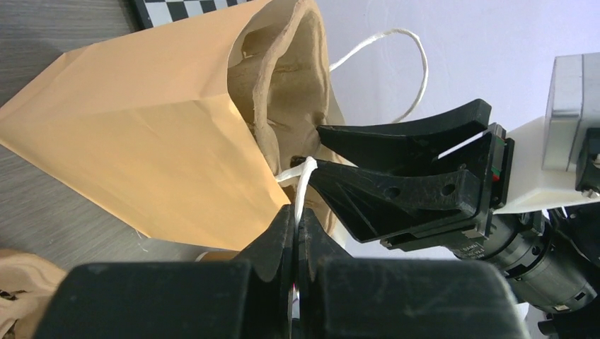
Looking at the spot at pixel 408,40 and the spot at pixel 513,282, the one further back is the spot at pixel 408,40.
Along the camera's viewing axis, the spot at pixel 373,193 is 7.4 inches out.
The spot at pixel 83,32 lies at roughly 13.0 inches from the camera.
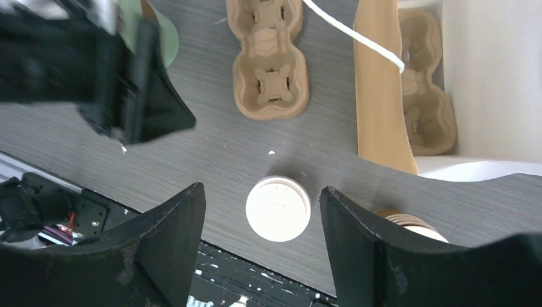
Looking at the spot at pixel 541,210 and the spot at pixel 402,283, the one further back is the spot at pixel 541,210.
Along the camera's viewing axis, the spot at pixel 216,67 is 18.8 inches out.
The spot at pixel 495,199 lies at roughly 16.3 inches from the camera.
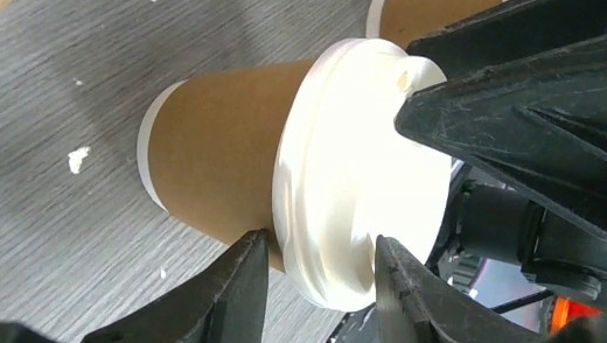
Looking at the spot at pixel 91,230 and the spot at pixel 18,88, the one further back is the spot at pixel 91,230.
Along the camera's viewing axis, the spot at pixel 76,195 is 7.3 inches out.
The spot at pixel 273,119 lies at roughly 5.8 inches from the camera.
